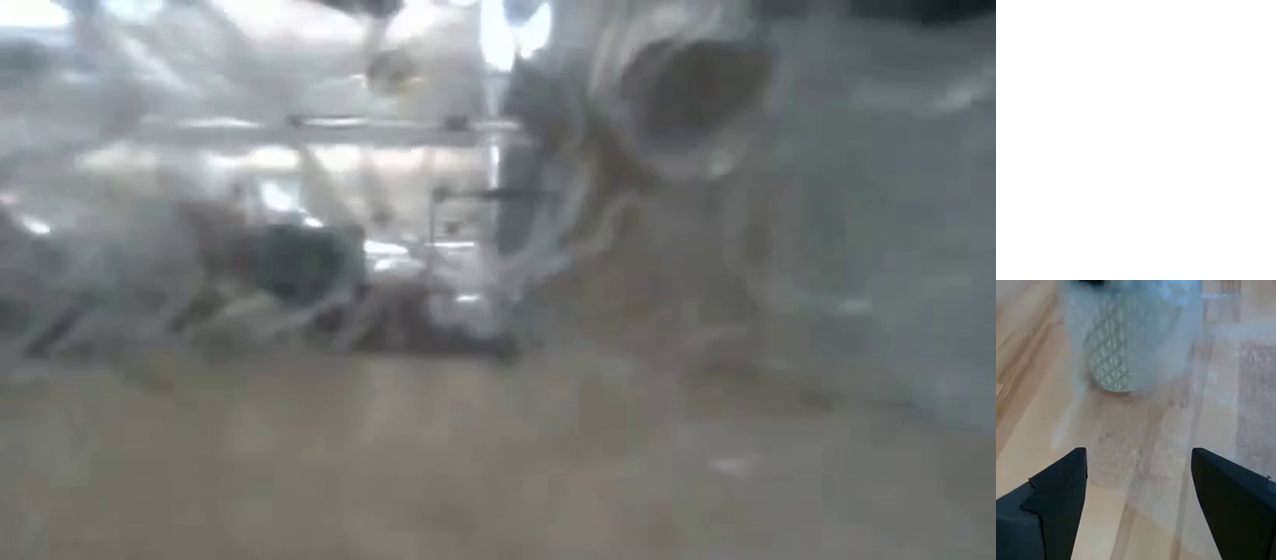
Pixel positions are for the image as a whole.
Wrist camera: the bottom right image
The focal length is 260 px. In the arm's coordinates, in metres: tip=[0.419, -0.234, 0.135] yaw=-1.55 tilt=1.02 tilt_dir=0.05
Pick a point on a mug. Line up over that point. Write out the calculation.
Mug: at (1120, 344)
Going straight down, the gripper lands at: (1137, 539)
Error right in the picture ≈ -0.011 m
Error up in the picture ≈ 0.145 m
Picture right, in the arm's axes = (cos(yaw), sin(yaw)) = (cos(-1.55), sin(-1.55)) = (0.021, -1.000)
Picture up, in the arm's axes = (-sin(yaw), cos(yaw)) = (1.000, 0.021)
Move = error right * picture right + error up * picture up = -0.011 * (0.021, -1.000) + 0.145 * (1.000, 0.021) = (0.145, 0.014) m
Target = tip + move = (0.419, -0.234) + (0.145, 0.014) = (0.564, -0.220) m
Distance to move = sqrt(0.145^2 + 0.014^2) = 0.146 m
Lined up before the move (within 0.02 m)? 0.146 >= 0.02, so no
